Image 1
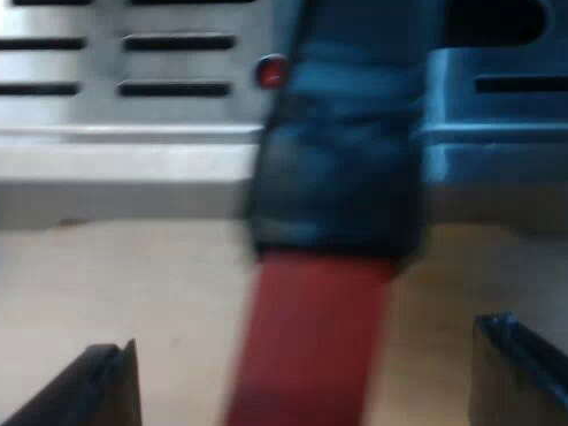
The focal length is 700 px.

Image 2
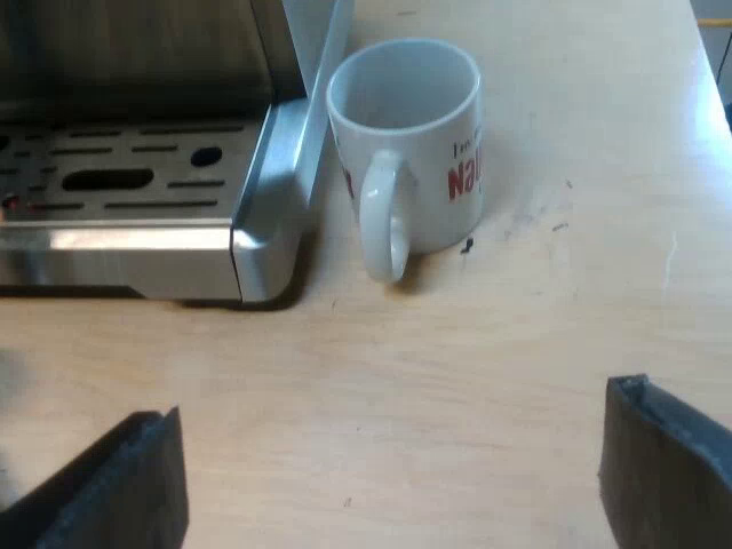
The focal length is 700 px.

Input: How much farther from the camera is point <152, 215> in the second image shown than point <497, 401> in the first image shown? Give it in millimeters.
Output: 281mm
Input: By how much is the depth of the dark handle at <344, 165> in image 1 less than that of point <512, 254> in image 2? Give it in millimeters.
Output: 310mm
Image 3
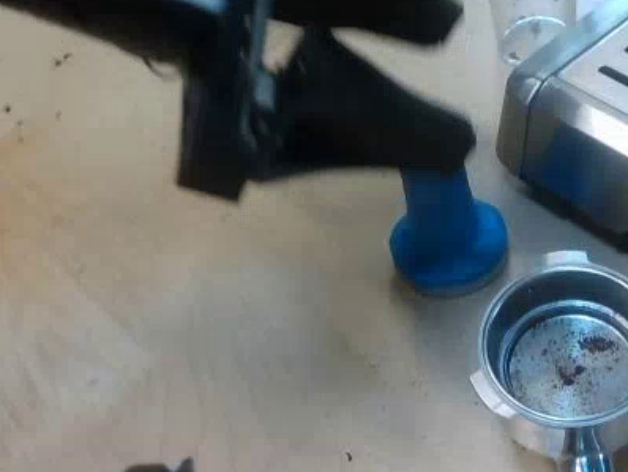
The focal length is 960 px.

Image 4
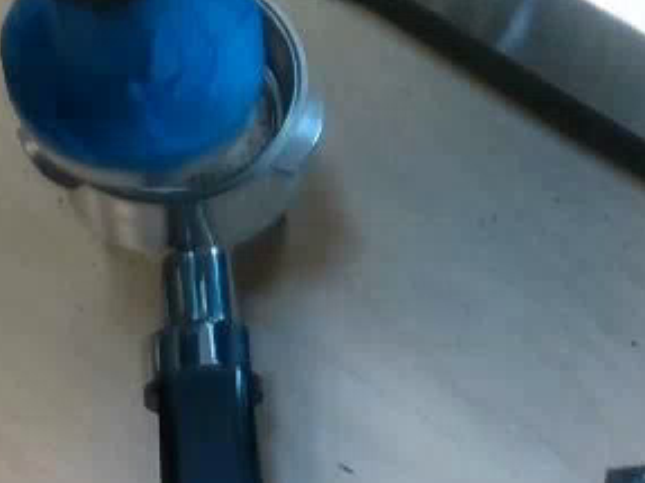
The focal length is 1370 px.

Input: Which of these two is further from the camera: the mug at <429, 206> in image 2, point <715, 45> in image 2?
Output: Point <715, 45> in image 2
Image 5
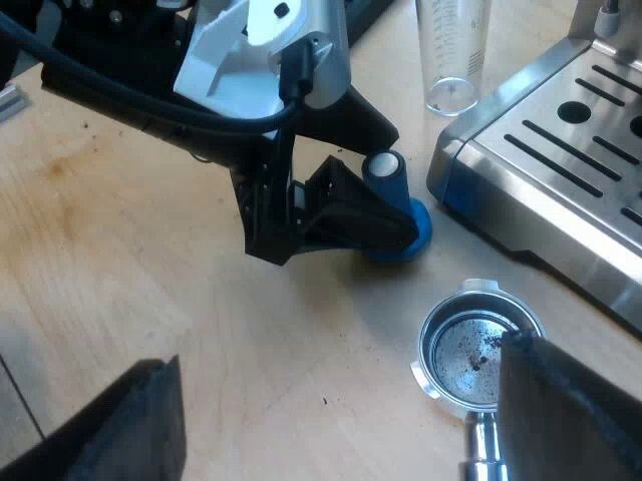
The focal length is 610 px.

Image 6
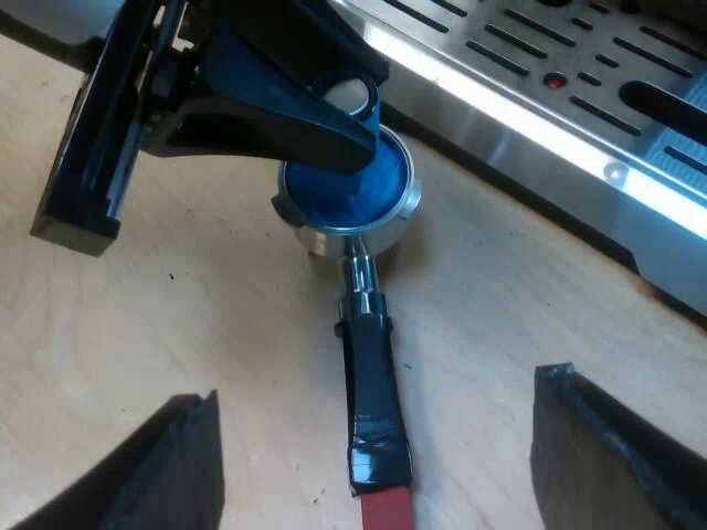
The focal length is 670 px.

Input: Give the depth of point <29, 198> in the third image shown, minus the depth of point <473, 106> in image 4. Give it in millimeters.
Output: 145mm
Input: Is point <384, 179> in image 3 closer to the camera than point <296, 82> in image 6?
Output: No
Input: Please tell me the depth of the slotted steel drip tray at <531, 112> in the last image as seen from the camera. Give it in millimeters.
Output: 318mm
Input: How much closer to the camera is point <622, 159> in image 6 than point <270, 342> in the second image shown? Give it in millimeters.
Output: 93mm
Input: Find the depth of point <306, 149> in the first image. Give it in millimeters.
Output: 100mm
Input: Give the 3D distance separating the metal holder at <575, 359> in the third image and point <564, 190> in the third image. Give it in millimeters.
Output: 106mm
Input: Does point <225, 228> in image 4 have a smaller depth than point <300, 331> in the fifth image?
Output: Yes
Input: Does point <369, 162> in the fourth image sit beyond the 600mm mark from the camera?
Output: No
